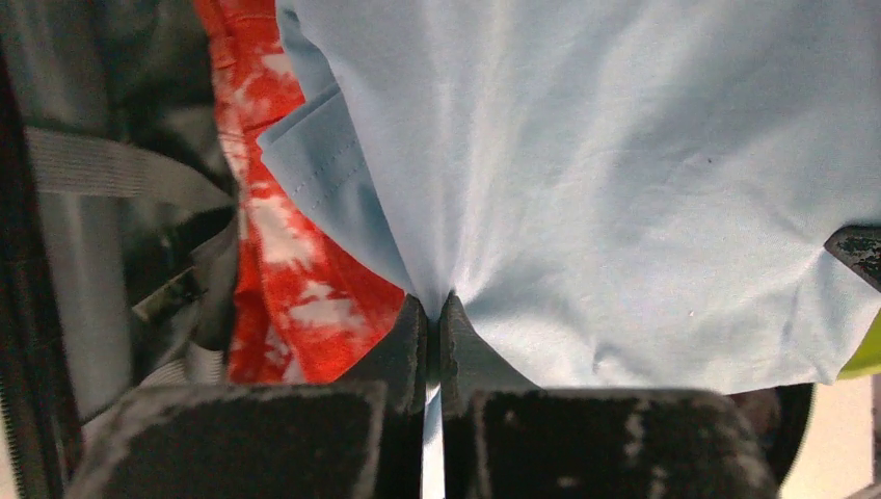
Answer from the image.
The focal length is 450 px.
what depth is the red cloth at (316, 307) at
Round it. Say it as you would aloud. Twenty-three centimetres
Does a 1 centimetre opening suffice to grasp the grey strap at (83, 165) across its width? No
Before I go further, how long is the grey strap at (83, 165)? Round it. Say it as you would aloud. Eight centimetres
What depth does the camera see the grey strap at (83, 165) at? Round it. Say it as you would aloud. Seventeen centimetres
